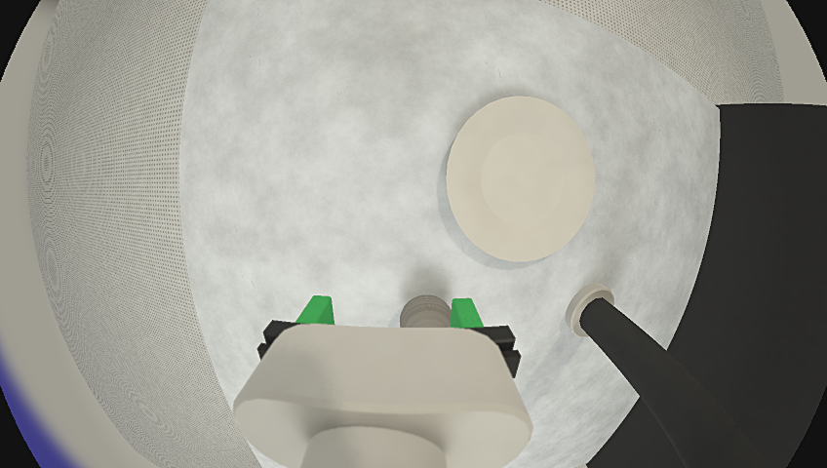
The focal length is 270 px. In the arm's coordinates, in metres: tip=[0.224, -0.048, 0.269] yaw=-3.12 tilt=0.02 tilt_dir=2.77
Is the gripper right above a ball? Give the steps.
Ball: at (425, 313)
Where the gripper would land: (397, 237)
Gap right in the picture ≈ 0.032 m
Gap up in the picture ≈ -0.072 m
Picture right, in the arm's axes = (cos(yaw), sin(yaw)) = (cos(-3.12), sin(-3.12)) = (-1.000, -0.022)
Picture up, in the arm's axes = (-sin(yaw), cos(yaw)) = (0.022, -1.000)
Move = gap right × picture right + gap up × picture up = 0.032 × (-1.000, -0.022) + (-0.072) × (0.022, -1.000) = (-0.034, 0.071) m
Target = tip + move = (0.224, -0.048) + (-0.034, 0.071) = (0.190, 0.023) m
Length of the move = √((-0.034)² + 0.071²) = 0.079 m
Lined up (within 0.02 m)? 0.079 ≥ 0.02, so no
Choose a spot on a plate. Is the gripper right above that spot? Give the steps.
Plate: at (520, 178)
Where the gripper would land: (397, 237)
Gap right in the picture ≈ 0.148 m
Gap up in the picture ≈ 0.076 m
Picture right, in the arm's axes = (cos(yaw), sin(yaw)) = (cos(-3.12), sin(-3.12)) = (-1.000, -0.022)
Picture up, in the arm's axes = (-sin(yaw), cos(yaw)) = (0.022, -1.000)
Move = gap right × picture right + gap up × picture up = 0.148 × (-1.000, -0.022) + 0.076 × (0.022, -1.000) = (-0.146, -0.079) m
Target = tip + move = (0.224, -0.048) + (-0.146, -0.079) = (0.078, -0.127) m
Length of the move = √((-0.146)² + (-0.079)²) = 0.166 m
Lined up (within 0.02 m)? 0.166 ≥ 0.02, so no
